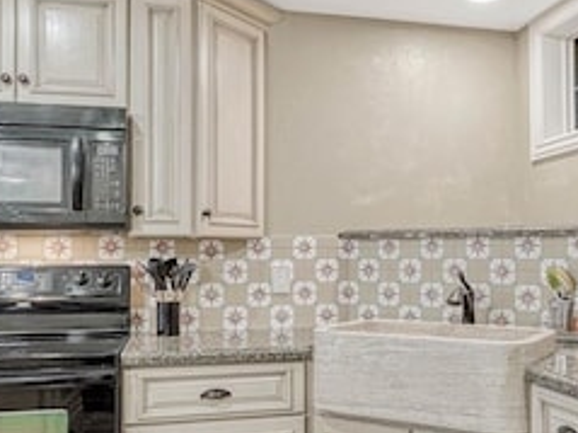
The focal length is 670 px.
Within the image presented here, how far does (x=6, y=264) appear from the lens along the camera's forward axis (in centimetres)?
260

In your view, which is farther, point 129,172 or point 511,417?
point 129,172

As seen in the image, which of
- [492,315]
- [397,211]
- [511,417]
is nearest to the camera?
[511,417]

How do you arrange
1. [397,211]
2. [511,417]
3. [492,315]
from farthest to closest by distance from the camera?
[397,211] → [492,315] → [511,417]

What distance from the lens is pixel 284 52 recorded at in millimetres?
2966

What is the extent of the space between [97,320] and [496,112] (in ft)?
6.47

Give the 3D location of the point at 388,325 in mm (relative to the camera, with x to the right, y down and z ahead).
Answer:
(381, 414, 2471)

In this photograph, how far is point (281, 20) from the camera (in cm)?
296

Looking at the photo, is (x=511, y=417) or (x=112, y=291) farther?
(x=112, y=291)

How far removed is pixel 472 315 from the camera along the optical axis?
2469 mm

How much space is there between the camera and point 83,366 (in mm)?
2107

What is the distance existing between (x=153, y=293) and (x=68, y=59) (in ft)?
3.03

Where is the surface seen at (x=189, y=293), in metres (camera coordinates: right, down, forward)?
(-0.39, 0.32, 2.77)

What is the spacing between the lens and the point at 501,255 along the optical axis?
249 centimetres

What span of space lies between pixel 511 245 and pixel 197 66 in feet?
4.48

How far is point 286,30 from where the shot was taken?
117 inches

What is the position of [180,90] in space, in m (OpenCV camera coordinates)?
(-0.39, -0.46, 2.58)

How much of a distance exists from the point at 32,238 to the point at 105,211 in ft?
1.24

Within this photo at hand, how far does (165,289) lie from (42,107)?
78 cm

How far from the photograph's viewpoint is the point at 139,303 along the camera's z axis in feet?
8.89

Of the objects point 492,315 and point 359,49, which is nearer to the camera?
point 492,315

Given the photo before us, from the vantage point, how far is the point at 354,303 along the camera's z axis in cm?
284

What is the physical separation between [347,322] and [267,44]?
4.10 feet
